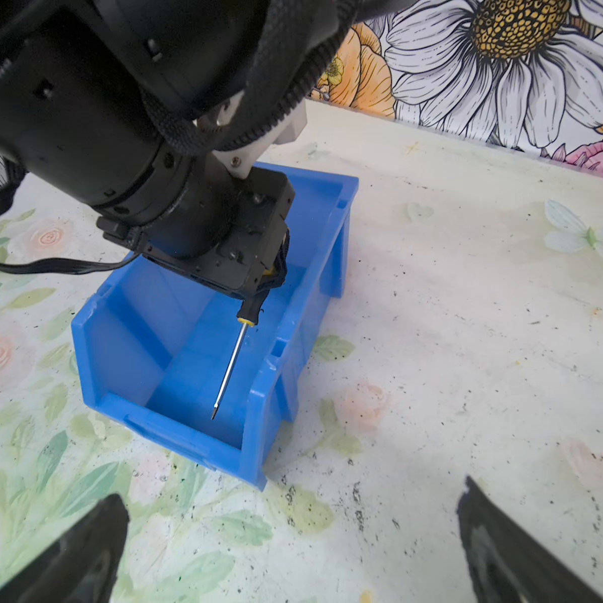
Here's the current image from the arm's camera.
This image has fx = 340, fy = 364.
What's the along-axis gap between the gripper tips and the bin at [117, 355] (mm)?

167

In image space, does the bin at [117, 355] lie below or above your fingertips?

above

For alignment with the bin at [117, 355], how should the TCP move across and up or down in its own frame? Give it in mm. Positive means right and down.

-137, 58

